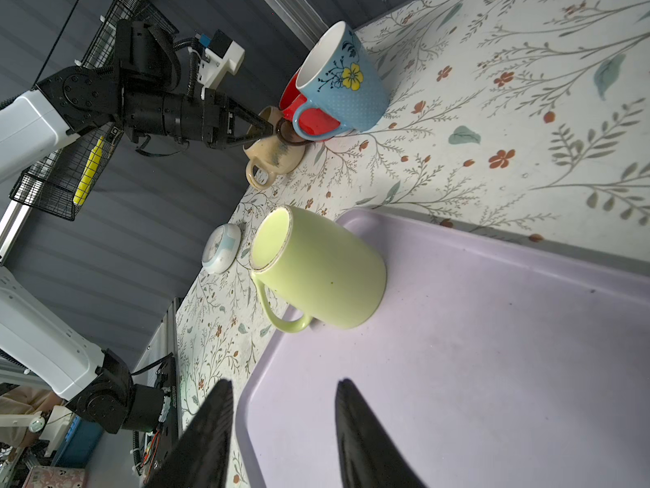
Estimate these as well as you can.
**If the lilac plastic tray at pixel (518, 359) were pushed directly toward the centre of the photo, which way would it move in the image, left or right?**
Left

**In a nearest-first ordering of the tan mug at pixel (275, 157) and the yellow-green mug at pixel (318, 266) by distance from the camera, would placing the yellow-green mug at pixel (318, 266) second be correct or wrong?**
Wrong

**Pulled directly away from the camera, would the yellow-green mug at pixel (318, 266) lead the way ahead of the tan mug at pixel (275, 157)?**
No

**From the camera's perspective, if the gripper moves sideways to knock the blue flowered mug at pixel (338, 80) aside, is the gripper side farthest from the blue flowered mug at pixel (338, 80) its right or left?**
Left

